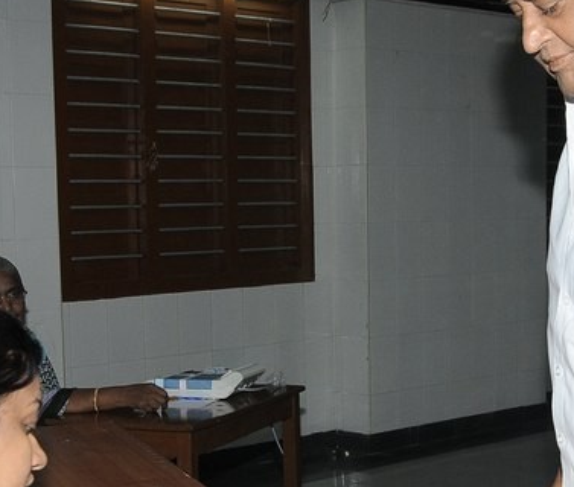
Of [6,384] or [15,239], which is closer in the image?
[6,384]

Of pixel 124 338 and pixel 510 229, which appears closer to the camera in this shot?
pixel 124 338

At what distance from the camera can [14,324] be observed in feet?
4.72

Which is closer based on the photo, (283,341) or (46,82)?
(46,82)

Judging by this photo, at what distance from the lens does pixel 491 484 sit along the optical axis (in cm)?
591

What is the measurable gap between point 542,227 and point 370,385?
1.77m

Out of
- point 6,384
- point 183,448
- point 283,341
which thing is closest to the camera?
point 6,384

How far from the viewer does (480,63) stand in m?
7.09

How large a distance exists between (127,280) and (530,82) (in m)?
3.10

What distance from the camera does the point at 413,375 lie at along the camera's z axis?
22.0ft

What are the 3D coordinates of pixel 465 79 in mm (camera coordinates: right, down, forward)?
(1068, -976, 7011)

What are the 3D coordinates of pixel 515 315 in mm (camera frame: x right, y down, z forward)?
(1449, 460, 7311)

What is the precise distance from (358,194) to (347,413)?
125 centimetres

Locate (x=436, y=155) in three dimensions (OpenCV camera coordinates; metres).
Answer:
(0.88, -0.51, 6.85)

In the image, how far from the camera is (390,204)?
660 centimetres

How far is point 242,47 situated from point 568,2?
4.72 metres

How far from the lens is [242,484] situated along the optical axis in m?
5.83

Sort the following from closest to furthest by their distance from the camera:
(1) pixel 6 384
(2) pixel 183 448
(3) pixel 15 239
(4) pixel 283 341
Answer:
(1) pixel 6 384 < (2) pixel 183 448 < (3) pixel 15 239 < (4) pixel 283 341

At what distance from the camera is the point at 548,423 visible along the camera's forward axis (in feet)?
24.4

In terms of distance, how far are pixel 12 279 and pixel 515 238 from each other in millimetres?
3803

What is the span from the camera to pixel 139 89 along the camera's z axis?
225 inches

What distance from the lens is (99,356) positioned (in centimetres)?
554

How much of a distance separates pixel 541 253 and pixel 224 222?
237 cm
